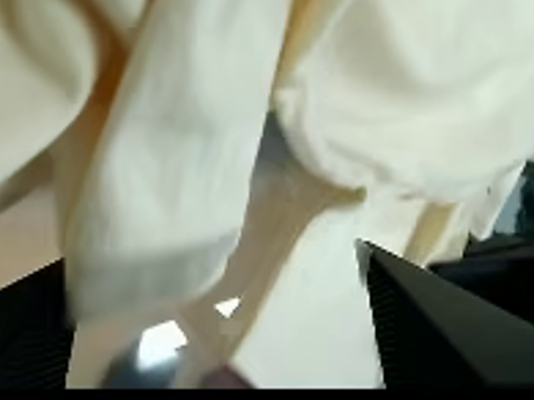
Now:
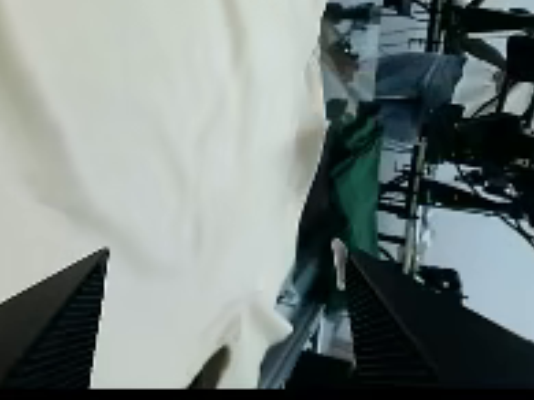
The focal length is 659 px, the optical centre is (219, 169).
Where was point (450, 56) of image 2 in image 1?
out of view
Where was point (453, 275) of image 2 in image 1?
out of view
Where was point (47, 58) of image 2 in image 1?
out of view
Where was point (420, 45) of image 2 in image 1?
out of view
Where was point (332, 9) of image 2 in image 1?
out of view
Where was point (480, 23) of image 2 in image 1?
out of view
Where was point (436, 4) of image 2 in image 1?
out of view
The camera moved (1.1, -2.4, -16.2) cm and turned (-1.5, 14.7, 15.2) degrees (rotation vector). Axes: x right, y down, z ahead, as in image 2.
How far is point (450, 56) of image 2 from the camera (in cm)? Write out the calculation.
Same point in image 1: out of view, so can't triangulate
Depth by eye ~ 220.8 cm
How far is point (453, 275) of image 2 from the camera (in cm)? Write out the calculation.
Same point in image 1: out of view, so can't triangulate
Depth by eye ~ 314.4 cm
